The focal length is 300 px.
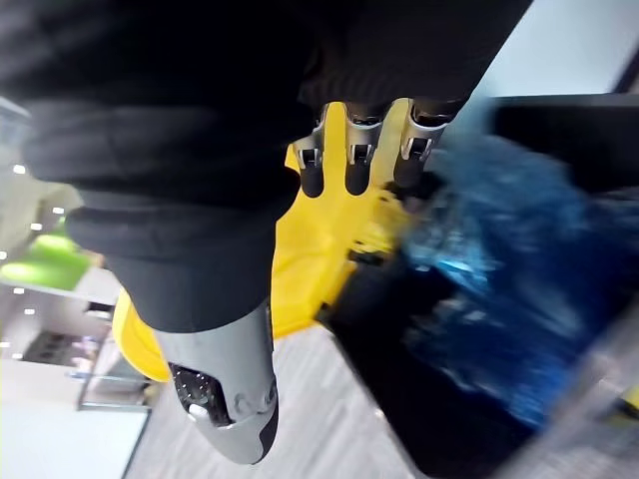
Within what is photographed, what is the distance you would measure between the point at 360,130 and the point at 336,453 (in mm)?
906

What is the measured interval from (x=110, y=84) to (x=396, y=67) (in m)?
0.06

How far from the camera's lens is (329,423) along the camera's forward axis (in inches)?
34.37

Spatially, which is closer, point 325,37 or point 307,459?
point 325,37

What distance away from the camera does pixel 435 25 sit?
0.06 meters

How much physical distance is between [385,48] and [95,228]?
67 millimetres

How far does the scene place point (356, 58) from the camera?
65 mm

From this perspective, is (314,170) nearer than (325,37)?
No

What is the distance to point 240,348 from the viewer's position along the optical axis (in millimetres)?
70

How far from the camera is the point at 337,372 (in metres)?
0.91

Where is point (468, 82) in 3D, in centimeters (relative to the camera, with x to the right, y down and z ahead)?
(4.4, -4.7, 8.4)

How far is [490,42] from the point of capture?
6.8cm

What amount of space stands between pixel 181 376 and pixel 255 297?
2.7 cm

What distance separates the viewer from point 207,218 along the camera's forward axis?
0.176ft

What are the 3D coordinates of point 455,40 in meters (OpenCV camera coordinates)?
(0.031, -0.045, 0.065)

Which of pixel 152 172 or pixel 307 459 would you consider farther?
pixel 307 459

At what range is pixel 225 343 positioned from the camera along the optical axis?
6.8 cm

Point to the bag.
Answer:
[500, 298]
